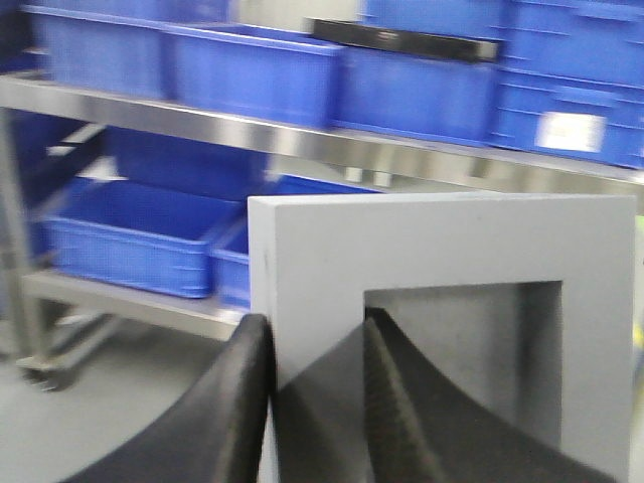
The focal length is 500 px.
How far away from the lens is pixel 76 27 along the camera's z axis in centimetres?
103.2

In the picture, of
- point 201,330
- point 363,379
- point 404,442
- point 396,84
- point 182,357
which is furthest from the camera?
point 182,357

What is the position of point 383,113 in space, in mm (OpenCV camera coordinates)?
(149, -225, 1040)

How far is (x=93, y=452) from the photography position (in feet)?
4.216

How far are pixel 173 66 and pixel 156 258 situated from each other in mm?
464

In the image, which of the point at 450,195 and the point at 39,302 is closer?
the point at 450,195

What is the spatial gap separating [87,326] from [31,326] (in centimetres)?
32.9

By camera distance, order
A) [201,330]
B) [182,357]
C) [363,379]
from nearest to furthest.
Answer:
[363,379] → [201,330] → [182,357]

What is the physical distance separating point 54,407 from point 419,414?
1.586 metres

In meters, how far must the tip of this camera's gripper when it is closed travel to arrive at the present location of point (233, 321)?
1.103

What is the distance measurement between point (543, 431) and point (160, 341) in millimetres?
1707

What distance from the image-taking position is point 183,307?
4.005 feet

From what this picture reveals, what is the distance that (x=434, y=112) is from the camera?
1011 mm

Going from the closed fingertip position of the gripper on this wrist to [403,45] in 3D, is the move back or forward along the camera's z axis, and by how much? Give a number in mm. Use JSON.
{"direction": "forward", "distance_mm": 844}

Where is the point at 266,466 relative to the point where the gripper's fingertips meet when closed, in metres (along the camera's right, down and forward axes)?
(-0.013, 0.037, 0.015)

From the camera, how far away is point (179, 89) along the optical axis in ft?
3.404

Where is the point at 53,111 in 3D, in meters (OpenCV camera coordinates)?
(-0.536, -0.227, 1.036)

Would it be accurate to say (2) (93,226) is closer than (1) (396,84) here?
No

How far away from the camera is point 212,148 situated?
1.402 meters

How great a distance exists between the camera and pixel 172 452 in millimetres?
65

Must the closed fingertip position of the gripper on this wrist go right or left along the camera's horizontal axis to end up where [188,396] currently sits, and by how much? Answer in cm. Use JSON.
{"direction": "left", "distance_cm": 2.1}

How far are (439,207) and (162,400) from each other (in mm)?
1529

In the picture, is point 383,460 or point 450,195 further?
point 450,195

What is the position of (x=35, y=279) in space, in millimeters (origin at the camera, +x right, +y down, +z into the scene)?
(-698, 147, 1264)

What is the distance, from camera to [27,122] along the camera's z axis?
1.258m

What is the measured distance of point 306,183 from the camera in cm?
150.9

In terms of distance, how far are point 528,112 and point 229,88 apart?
592mm
